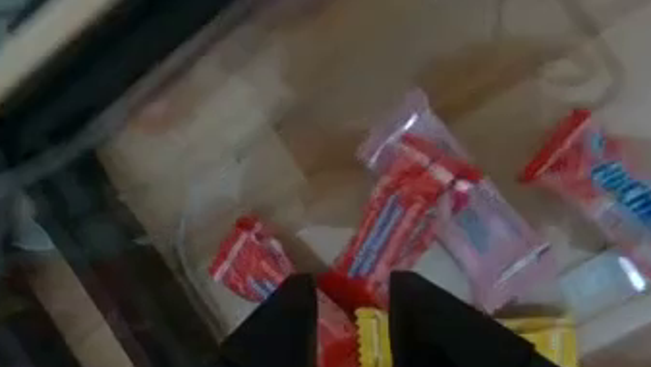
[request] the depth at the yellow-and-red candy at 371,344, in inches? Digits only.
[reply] 7.4
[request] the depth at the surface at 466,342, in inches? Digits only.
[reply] 3.1
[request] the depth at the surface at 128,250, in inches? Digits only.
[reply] 8.0
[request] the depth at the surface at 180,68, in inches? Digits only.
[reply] 8.0
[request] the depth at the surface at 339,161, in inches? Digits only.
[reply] 7.8
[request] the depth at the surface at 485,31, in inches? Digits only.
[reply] 7.2
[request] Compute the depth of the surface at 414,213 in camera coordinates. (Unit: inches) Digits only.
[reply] 7.0
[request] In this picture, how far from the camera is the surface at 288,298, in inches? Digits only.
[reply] 3.6
